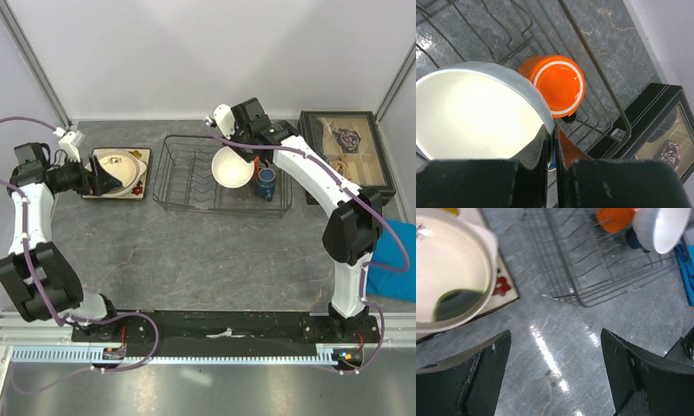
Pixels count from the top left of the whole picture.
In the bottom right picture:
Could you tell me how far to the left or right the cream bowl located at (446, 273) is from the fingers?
left by 16.4 cm
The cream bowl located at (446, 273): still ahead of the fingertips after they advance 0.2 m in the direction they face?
nope
